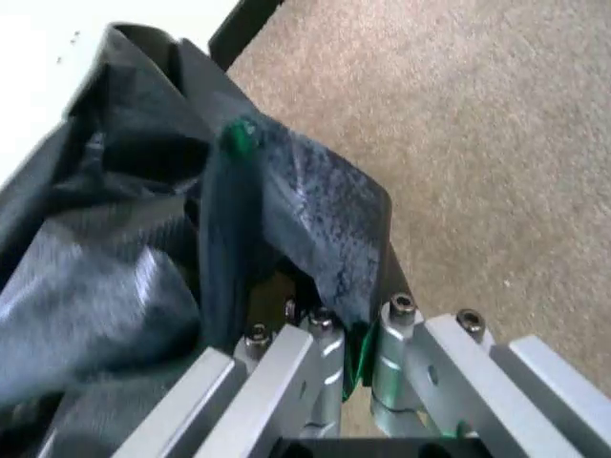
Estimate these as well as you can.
**Work out how far point [362, 97] is from the camera's viewpoint. Answer in a sentence.**
It's about 41.0 cm away.

**From where this photo was taken, how far away is point [554, 51]? Tell me briefly.**
Around 30.2 cm.

**Which object, point [395, 97] or point [416, 281], has more distance to the camera? Tell me briefly.**
Point [395, 97], I'd say.

**Estimate the real-world distance between point [362, 97] and point [416, 281]. Tell me briefly.**
Estimated: 19.7 cm.

**Estimate how far from the lens point [316, 48] is. Answer in a sentence.**
The camera is 47.1 cm from point [316, 48].

**How far would I have to move to get from point [395, 71] to point [316, 48] in a straight line? Answer in a sentence.**
The distance is about 13.8 cm.

